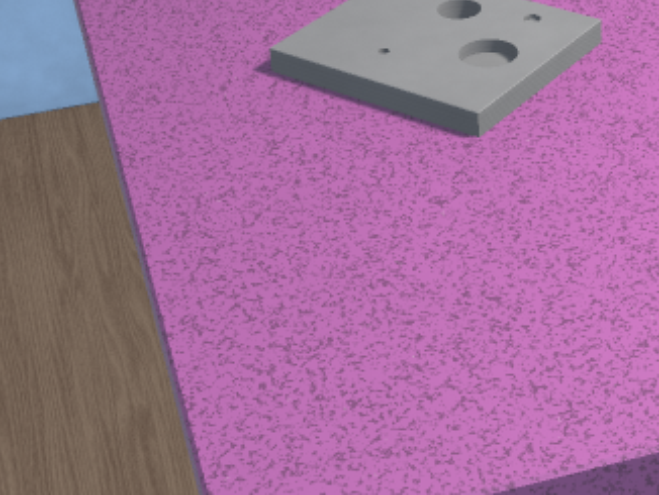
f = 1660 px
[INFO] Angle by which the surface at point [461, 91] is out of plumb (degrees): 90
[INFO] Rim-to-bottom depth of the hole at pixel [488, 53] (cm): 0.9
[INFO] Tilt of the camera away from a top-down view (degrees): 56
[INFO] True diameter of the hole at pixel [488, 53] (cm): 3.6
